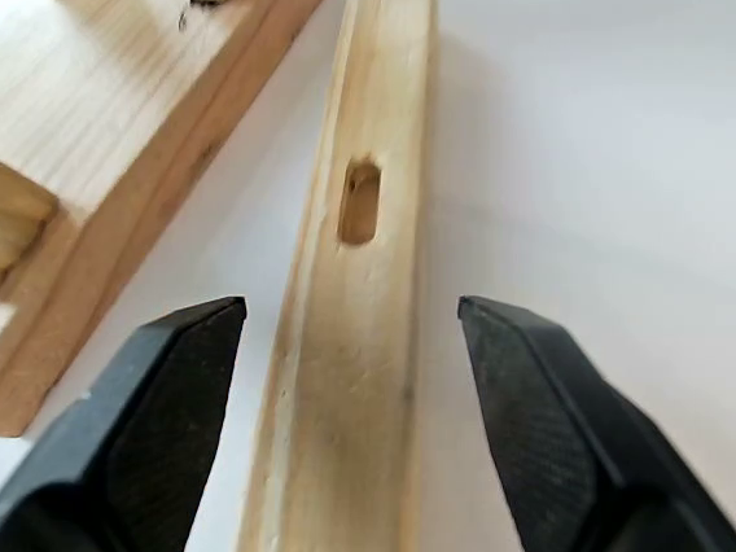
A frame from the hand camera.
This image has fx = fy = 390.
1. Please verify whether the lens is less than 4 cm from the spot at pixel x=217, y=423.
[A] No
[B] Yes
A
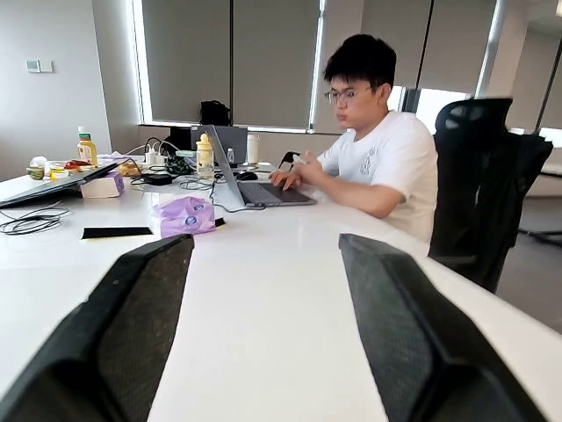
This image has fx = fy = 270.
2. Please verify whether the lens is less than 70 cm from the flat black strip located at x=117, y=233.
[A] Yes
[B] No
A
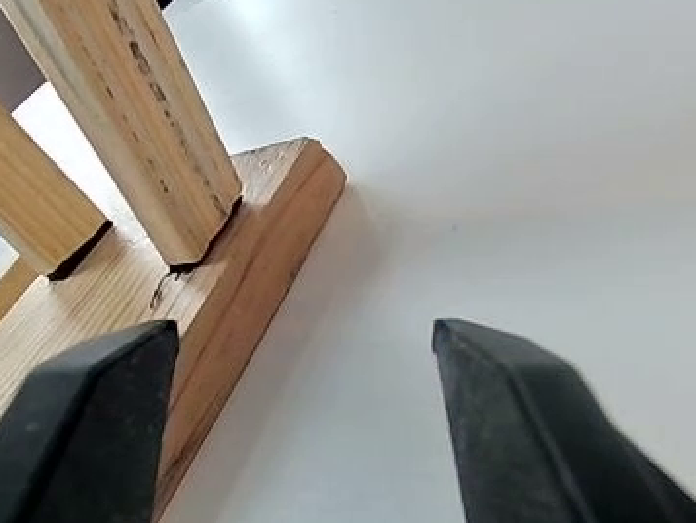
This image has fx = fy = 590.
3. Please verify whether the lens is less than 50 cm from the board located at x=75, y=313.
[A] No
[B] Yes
B
